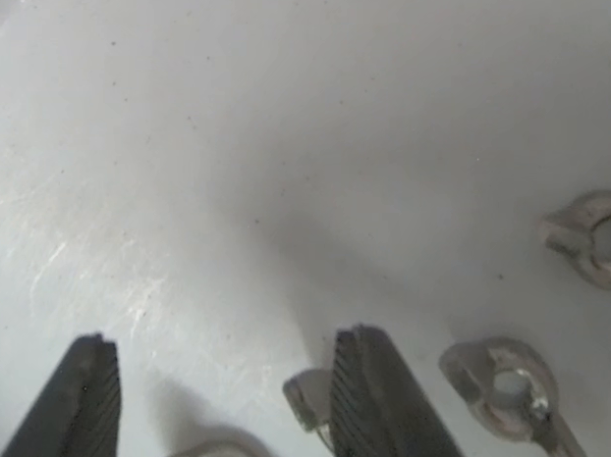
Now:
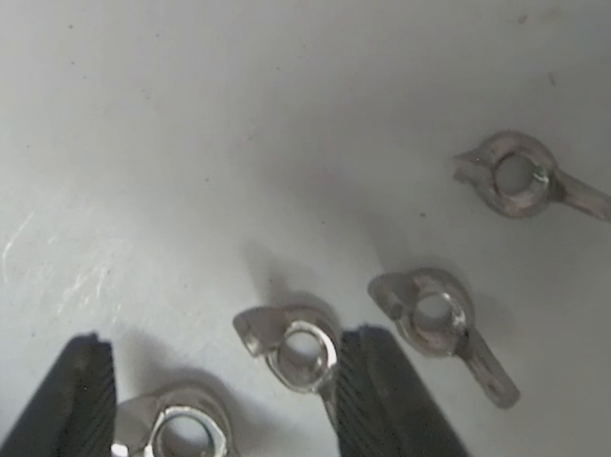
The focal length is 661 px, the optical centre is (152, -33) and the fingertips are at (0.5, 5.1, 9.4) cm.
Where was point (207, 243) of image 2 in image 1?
[253, 291]
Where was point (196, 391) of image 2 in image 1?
[236, 454]
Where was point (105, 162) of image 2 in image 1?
[148, 194]
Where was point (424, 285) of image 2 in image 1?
[501, 359]
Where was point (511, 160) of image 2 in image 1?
[609, 224]
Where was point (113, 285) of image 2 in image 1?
[148, 329]
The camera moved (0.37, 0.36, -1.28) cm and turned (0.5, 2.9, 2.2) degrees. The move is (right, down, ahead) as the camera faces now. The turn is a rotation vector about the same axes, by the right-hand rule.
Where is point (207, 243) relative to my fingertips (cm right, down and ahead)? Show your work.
Same point in image 1: (253, 291)
Lens distortion: small
With the camera's turn undone = (253, 291) rotated by (-0.5, -2.9, -2.2) degrees = (232, 292)
Disparity in y = 292 - 243 = 49 px
Pixels from centre = 292 - (-33) = 325 px
Depth = (focal length * move down - pixels from centre * move ahead) / disparity = (661 * 0.36 - 325 * (-1.28)) / 49 = (237.96 - (-416)) / 49 = 653.96 / 49 = 13.3 cm
Right of the camera: about 1.1 cm
Down from the camera: about 5.2 cm
From the fingertips = (right, down, depth) - fingertips = (1.1, 5.2, 13.3) - (0.5, 5.1, 9.4) = (0.6, 0.1, 3.9) cm
If I closed now, would that point be between the fingertips? no
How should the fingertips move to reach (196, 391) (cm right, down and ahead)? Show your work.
Same point in image 1: (236, 454)
Lens distortion: small
With the camera's turn undone = (236, 454) rotated by (-0.5, -2.9, -2.2) degrees = (221, 457)
Disparity in y = 457 - 391 = 66 px
Pixels from centre = 457 - (-33) = 490 px
Depth = (focal length * move down - pixels from centre * move ahead) / disparity = (661 * 0.36 - 490 * (-1.28)) / 66 = (237.96 - (-627.2)) / 66 = 865.16 / 66 = 13.1 cm
Right of the camera: about 0.9 cm
Down from the camera: about 7.8 cm
From the fingertips = (right, down, depth) - fingertips = (0.9, 7.8, 13.1) - (0.5, 5.1, 9.4) = (0.4, 2.7, 3.7) cm
If I closed now, would that point be between the fingertips? no
